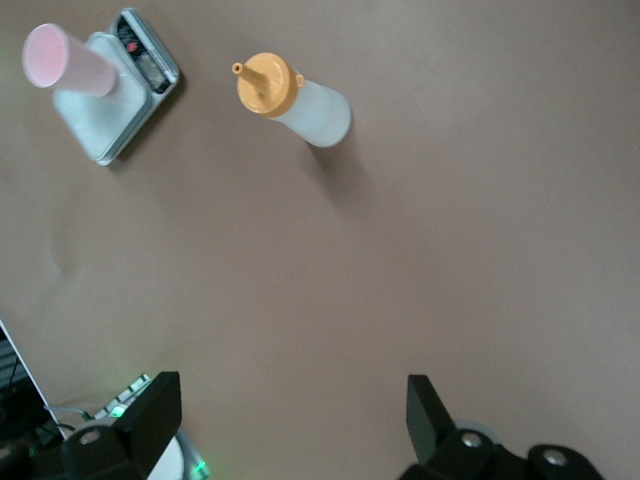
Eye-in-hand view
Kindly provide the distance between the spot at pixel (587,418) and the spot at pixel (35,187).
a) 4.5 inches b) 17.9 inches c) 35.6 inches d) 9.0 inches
c
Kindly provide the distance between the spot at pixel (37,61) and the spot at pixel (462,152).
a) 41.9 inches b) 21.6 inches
b
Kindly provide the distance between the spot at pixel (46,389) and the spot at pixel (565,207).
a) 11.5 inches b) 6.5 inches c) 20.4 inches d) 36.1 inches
d
